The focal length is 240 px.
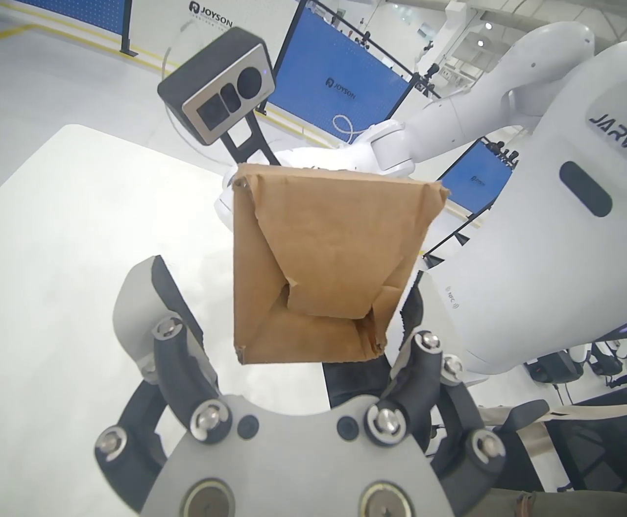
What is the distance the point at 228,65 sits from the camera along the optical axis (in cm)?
12.7

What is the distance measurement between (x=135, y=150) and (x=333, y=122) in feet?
9.542

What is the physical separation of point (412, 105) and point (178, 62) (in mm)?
2727

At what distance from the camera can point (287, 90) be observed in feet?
8.548

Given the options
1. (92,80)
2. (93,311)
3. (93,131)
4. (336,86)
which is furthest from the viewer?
(336,86)

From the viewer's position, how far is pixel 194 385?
6.5 centimetres

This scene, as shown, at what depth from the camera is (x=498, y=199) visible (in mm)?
340

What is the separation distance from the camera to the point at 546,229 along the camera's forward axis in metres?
0.252

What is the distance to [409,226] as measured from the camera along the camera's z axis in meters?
0.091

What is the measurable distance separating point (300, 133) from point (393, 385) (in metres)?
3.355

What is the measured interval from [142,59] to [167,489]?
11.186 ft

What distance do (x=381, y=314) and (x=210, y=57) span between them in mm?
171

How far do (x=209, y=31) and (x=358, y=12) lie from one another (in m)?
2.222

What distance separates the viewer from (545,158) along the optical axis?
246 millimetres

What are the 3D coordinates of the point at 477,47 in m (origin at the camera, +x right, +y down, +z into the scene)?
(2.829, -3.426, 3.369)

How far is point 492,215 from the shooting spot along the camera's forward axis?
0.349m

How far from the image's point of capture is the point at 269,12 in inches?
80.07

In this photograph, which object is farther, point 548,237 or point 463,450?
point 548,237

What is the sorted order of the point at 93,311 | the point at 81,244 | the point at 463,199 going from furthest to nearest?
the point at 463,199 → the point at 81,244 → the point at 93,311

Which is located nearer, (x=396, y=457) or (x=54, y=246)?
(x=396, y=457)

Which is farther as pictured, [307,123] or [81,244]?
[307,123]

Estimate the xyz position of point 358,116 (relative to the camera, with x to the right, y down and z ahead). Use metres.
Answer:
(0.740, -1.834, 2.873)

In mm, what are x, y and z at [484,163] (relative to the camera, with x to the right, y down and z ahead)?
(2876, -1541, 3488)
